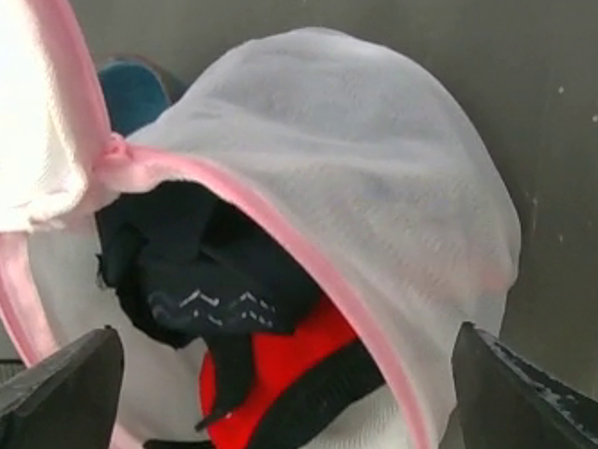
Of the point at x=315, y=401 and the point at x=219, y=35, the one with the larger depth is the point at x=219, y=35.
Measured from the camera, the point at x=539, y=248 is 30.9 cm away.
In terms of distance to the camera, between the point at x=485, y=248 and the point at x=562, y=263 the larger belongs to the point at x=562, y=263.
